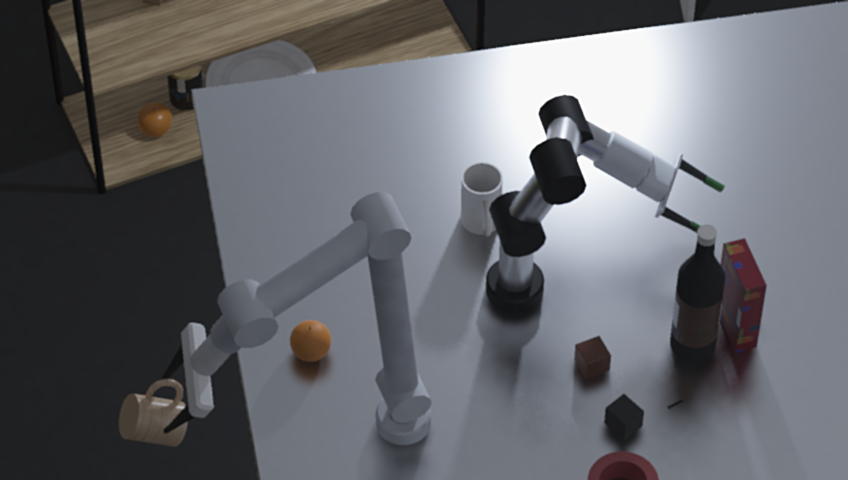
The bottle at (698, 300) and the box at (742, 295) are 0.08 m apart.
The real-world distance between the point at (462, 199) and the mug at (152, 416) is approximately 0.77 m.
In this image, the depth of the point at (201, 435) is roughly 5.83 m.
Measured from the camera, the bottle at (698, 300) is 4.74 m away.
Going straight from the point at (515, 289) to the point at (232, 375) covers 1.15 m.
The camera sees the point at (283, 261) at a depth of 5.00 m.
